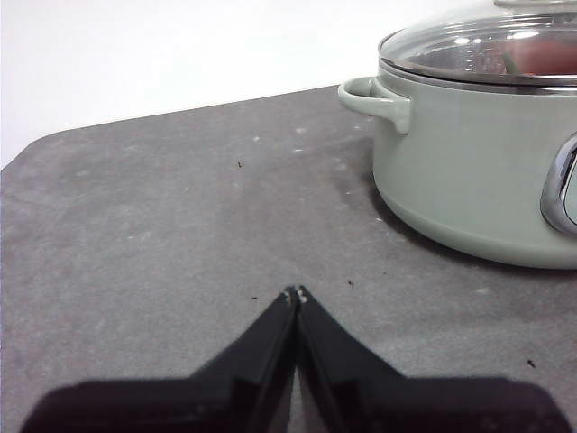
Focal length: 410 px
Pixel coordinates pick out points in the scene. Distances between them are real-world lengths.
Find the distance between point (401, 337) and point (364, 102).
16.0 centimeters
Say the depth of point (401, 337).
26.2 centimeters
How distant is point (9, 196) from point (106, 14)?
33.4 centimeters
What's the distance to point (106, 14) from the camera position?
65.7 centimeters
